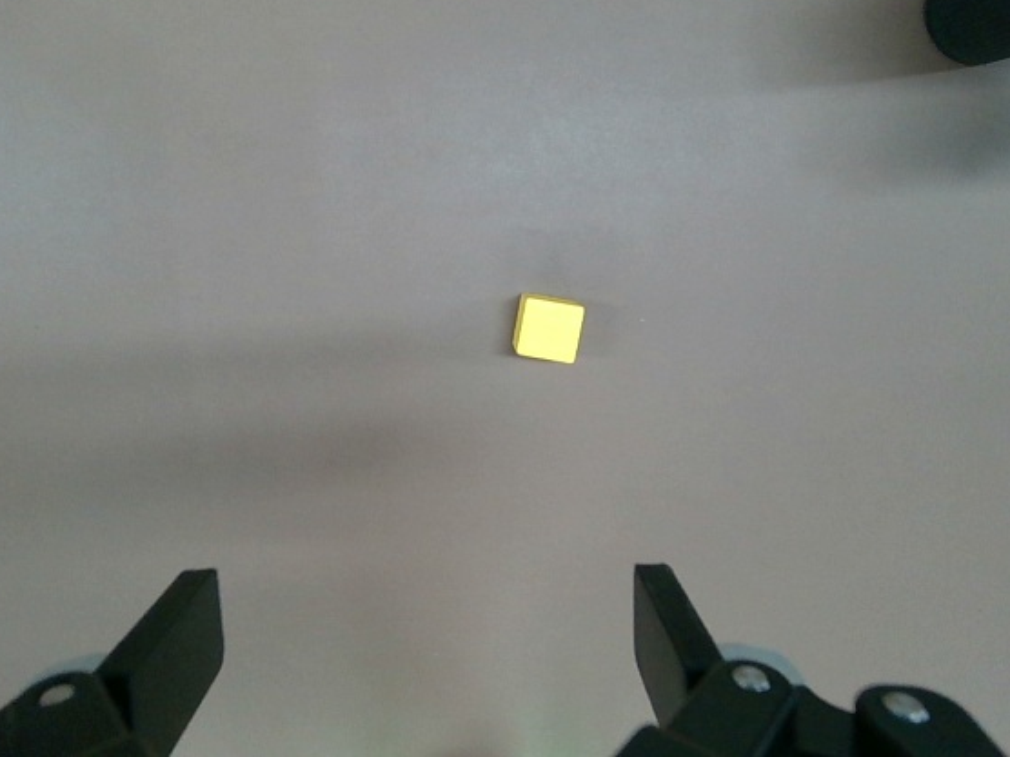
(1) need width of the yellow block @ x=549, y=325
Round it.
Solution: 6 centimetres
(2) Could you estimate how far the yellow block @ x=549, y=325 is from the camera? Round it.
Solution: Depth: 60 centimetres.
